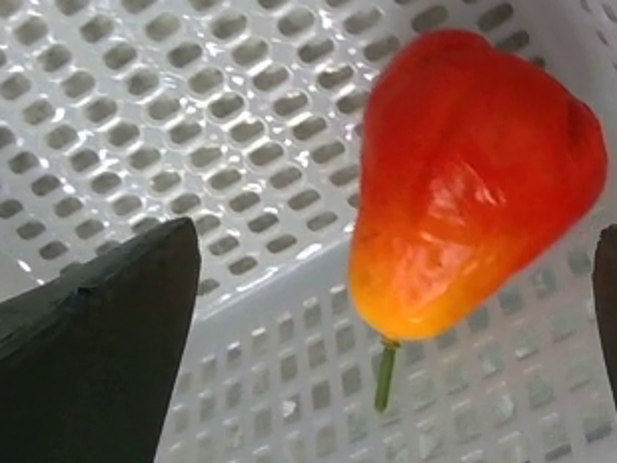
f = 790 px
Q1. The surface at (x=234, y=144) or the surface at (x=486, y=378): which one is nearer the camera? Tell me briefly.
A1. Going with the surface at (x=486, y=378).

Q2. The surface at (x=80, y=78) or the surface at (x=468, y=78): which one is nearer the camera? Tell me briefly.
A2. Going with the surface at (x=468, y=78).

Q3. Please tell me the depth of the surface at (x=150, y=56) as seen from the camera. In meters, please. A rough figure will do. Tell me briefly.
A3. Around 0.23 m.

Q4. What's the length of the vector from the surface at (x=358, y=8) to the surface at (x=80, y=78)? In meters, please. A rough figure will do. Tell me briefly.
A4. About 0.08 m apart.

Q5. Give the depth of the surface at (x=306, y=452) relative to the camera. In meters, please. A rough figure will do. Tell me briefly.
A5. 0.22 m.

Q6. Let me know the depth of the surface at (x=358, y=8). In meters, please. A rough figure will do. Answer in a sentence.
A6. The camera is 0.21 m from the surface at (x=358, y=8).

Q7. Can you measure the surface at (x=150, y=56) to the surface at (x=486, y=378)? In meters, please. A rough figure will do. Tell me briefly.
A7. Roughly 0.13 m.

